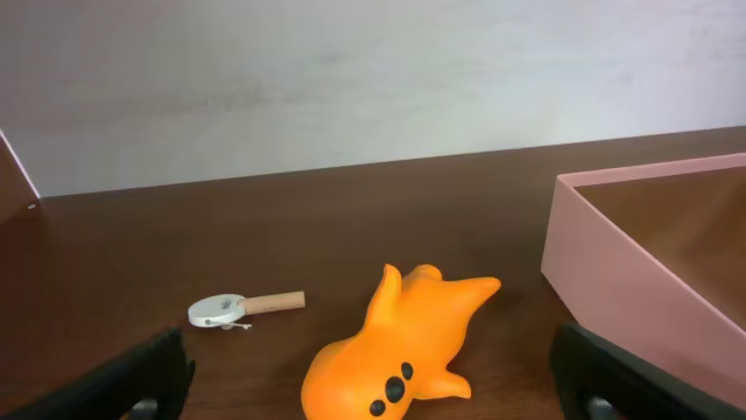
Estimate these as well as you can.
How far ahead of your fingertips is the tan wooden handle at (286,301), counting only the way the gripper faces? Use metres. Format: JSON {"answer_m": 0.199}
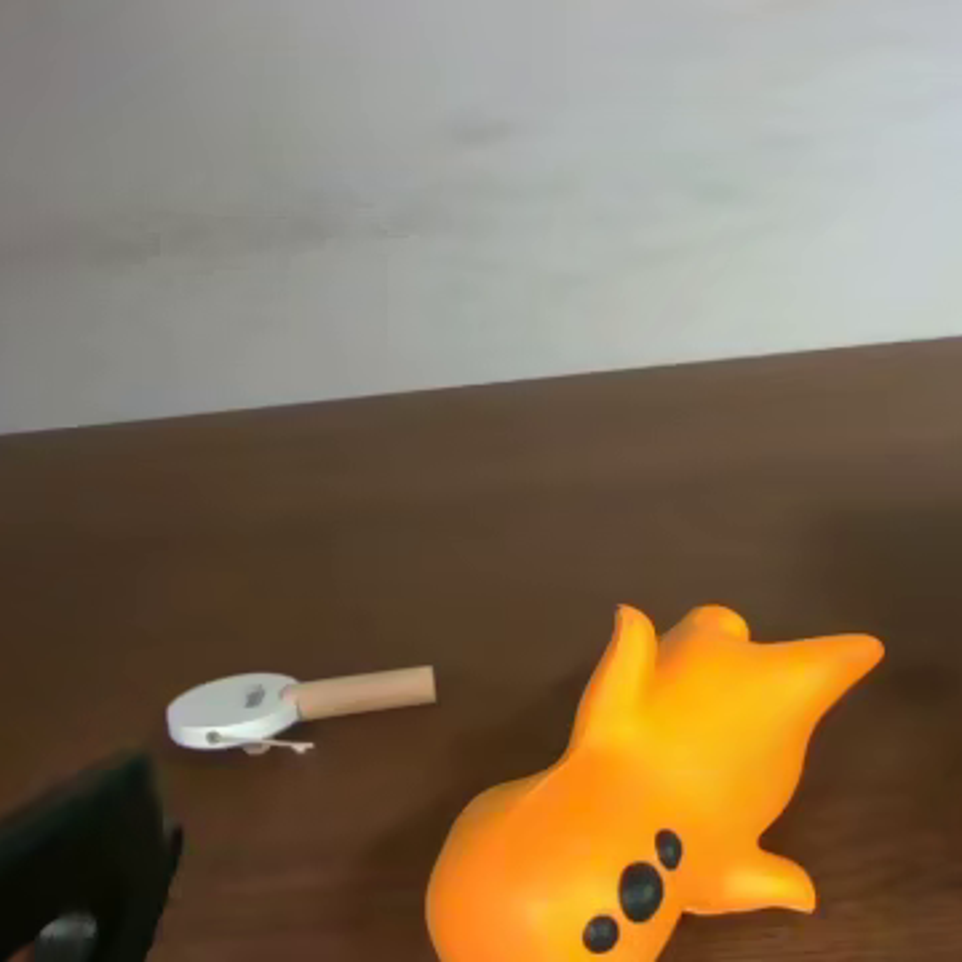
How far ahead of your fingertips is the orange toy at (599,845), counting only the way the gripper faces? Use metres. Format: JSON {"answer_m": 0.082}
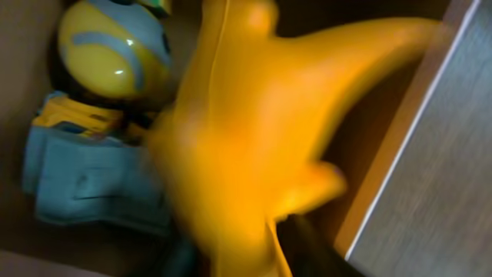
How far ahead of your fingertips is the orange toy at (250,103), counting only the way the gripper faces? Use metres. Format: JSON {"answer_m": 0.006}
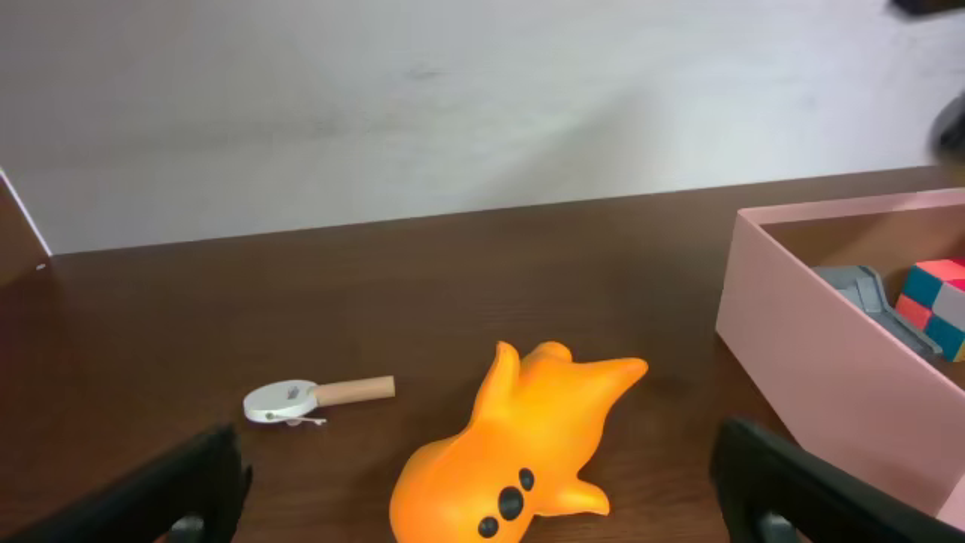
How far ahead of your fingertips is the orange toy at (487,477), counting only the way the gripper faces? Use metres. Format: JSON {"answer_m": 0.082}
